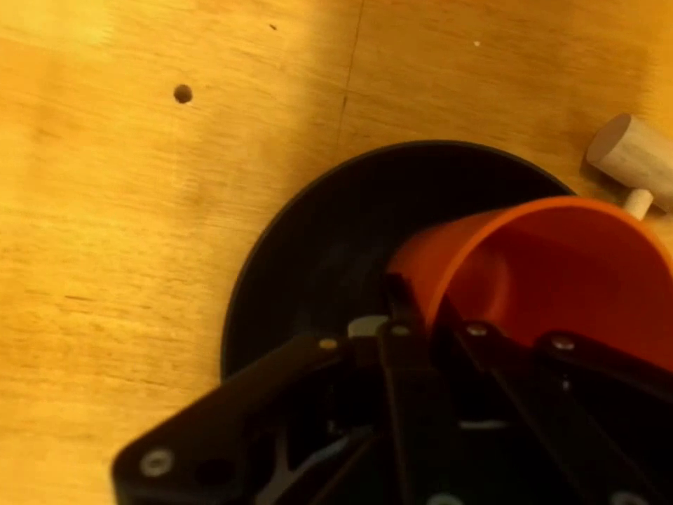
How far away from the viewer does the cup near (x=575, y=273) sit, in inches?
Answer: 7.7 inches.
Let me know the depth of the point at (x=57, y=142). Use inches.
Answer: 9.5 inches.
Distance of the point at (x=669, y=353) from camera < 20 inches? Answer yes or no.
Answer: Yes.
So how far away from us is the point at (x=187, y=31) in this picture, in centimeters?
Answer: 25.5 centimeters.
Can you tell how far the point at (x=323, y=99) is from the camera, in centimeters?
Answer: 26.3 centimeters.
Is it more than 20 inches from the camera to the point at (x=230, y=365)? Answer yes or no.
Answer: No.
